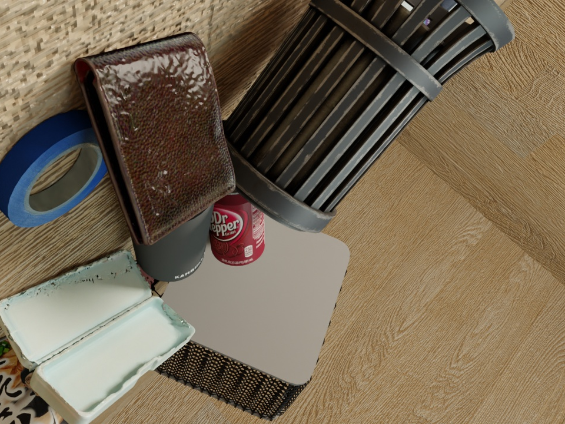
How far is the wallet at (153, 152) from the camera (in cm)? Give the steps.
Edge pixels: (133, 45), (191, 219)
Real size ~ 12.1 cm
Apparent size = sqrt((191 - 133)**2 + (219 - 45)**2) = 183 px
Focal length ~ 540 px
Distance = focal length * real size / apparent size = 540 * 12.1 / 183 = 35.7 cm
